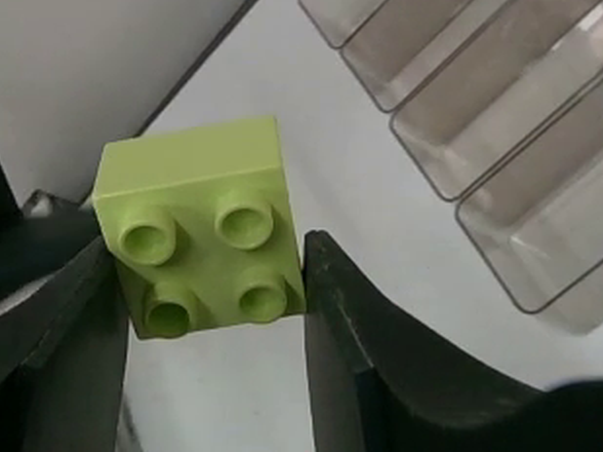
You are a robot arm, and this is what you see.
**Question:** From the camera, how far is pixel 6,258 (cm)? Tell me briefly.
**Answer:** 23.3 centimeters or so.

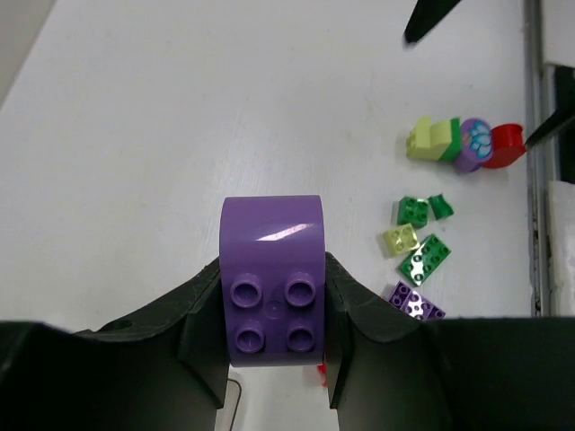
**Question:** From the camera, how far is pixel 124,268 (cm)? Tell me briefly.
**Answer:** 39.5 centimeters or so.

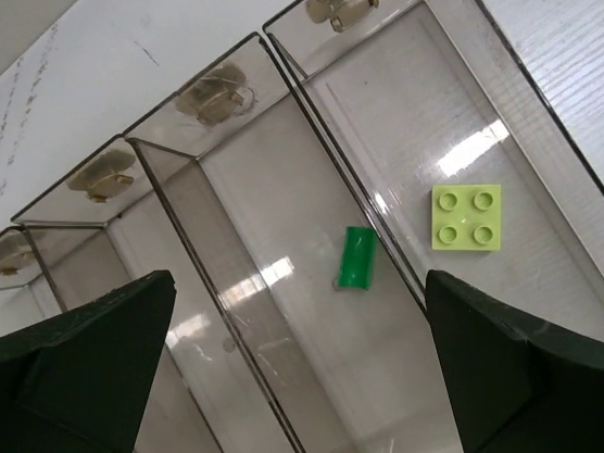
**Question:** From the camera, how far is pixel 102,212 (cm)? Tell me briefly.
**Answer:** 26.3 centimeters or so.

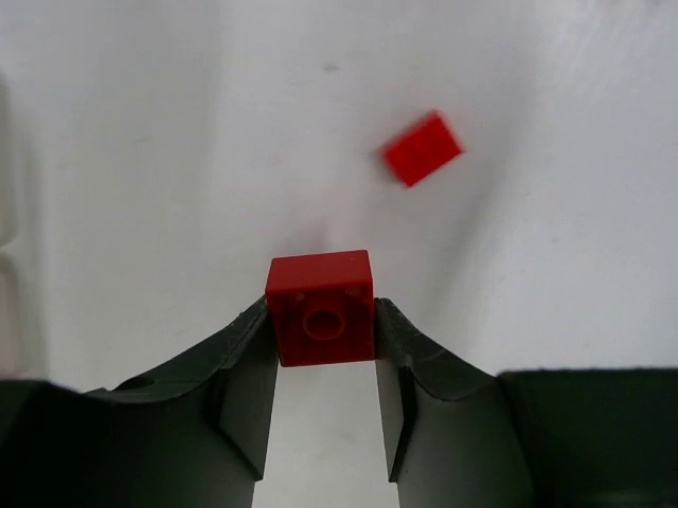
**Question:** From the camera, how far is pixel 190,374 (cm)? Tell me briefly.
**Answer:** 8.0 centimeters or so.

